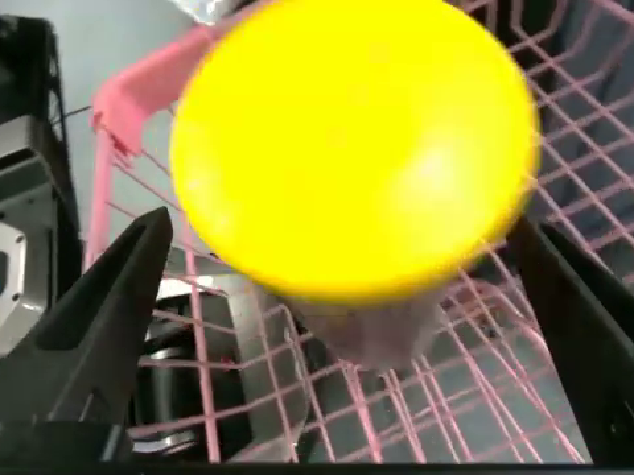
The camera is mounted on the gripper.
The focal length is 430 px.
Of the surface at [33, 56] and the surface at [394, 166], the one farther from the camera is the surface at [33, 56].
Judging by eye, the surface at [229, 120] is 3.4 inches from the camera.
Judging by eye, the surface at [21, 57] is 20.0 inches from the camera.
The segment joining the surface at [394, 166] and the surface at [449, 242] has a length of 0.6 inches.
The direct distance between the surface at [229, 120] and the surface at [21, 57] works out to 22.6 inches.
The surface at [399, 251] is at a depth of 2.8 inches.
